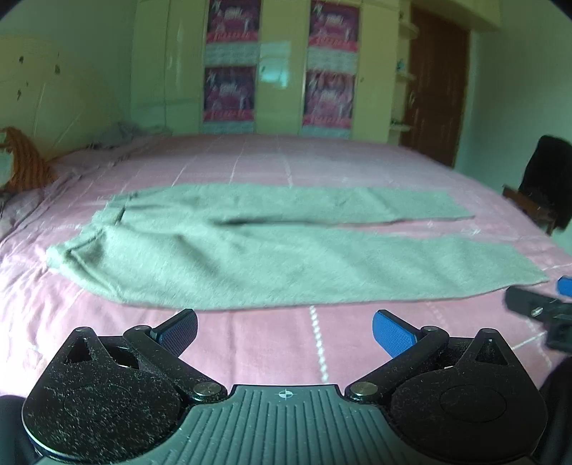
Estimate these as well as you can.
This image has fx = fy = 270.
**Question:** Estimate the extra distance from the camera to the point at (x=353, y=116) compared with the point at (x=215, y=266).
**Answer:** around 1.66 m

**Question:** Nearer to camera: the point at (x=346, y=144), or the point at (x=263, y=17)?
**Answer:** the point at (x=346, y=144)

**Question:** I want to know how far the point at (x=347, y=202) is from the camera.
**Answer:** around 0.56 m

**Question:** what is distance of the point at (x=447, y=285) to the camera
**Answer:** around 0.31 m

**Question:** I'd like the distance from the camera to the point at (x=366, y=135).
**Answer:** around 2.11 m

